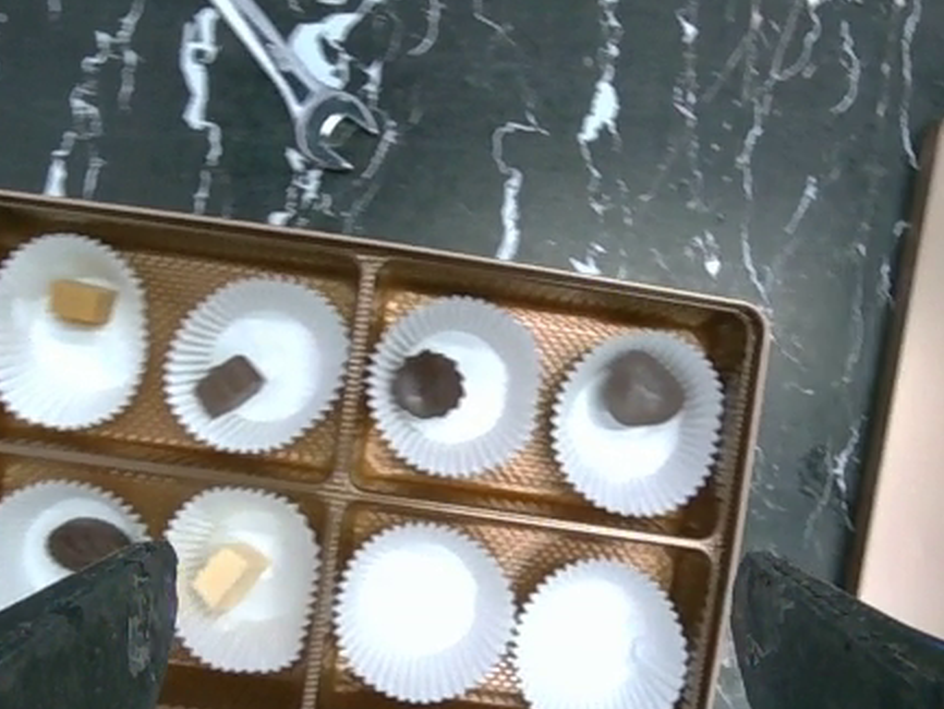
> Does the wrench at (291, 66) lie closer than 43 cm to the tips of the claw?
yep
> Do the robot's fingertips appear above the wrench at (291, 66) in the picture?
nope
